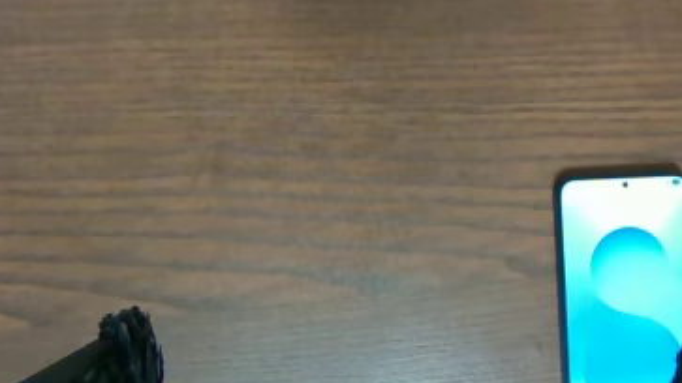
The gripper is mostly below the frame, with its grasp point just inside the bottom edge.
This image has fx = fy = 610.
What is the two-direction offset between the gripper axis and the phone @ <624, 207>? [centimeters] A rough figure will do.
Go 11 cm to the right and 10 cm down.
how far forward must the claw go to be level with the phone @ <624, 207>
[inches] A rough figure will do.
Around 8 in forward.
